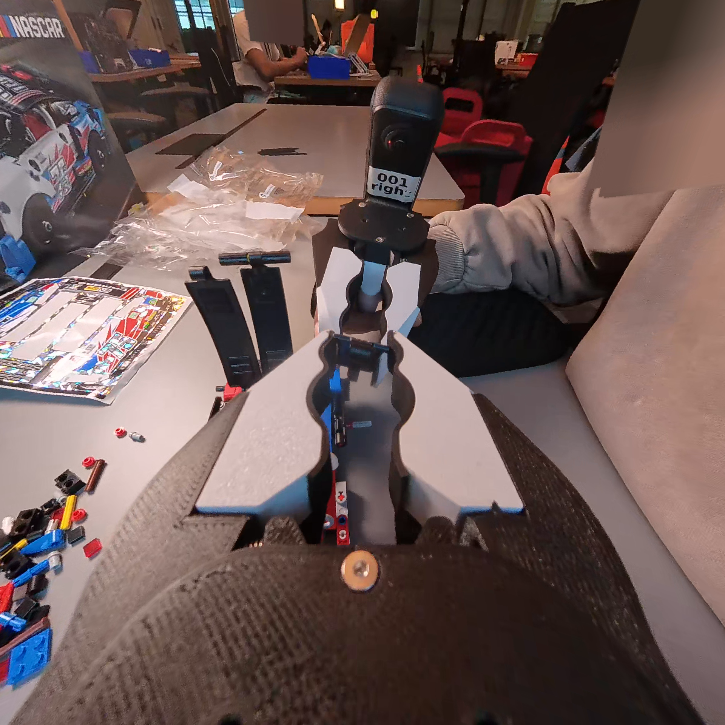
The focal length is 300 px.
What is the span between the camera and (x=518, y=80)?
3.561m

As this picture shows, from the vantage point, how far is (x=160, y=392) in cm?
28.9

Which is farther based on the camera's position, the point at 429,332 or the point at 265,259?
the point at 429,332

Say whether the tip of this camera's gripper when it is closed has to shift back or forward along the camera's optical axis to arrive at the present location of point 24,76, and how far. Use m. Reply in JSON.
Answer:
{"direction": "forward", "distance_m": 0.202}

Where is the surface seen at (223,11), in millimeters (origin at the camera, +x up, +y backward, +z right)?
(2166, -1879, -857)

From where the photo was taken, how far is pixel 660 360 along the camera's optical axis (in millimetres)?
220

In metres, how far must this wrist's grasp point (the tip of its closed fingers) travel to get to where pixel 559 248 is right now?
0.308

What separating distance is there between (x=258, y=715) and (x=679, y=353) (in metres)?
0.292

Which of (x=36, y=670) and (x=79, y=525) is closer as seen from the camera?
(x=36, y=670)

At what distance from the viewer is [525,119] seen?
3.371ft

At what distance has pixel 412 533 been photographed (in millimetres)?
209

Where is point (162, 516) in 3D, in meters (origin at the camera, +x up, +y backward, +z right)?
(-0.031, -0.061, -0.040)

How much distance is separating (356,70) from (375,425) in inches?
120.67

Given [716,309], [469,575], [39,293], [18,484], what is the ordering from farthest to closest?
[39,293] → [18,484] → [716,309] → [469,575]

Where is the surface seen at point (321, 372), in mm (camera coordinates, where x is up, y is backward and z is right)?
(-4, -103, -14)

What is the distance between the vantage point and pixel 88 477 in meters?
0.231

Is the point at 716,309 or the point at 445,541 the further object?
the point at 716,309

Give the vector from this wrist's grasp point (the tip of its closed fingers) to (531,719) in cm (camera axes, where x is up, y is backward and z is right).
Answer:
(-5.8, 11.6, 2.0)

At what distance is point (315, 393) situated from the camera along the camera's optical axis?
0.097 metres

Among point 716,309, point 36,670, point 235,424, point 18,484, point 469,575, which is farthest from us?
point 18,484

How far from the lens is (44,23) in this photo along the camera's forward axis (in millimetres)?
370

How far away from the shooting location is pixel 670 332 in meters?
0.218

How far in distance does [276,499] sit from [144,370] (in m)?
0.316

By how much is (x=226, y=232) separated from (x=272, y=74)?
8.188 ft

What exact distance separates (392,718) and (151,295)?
441 millimetres

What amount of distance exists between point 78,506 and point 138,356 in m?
0.148

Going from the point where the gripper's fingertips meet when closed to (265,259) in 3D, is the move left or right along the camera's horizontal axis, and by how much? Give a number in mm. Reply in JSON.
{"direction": "left", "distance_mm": 56}
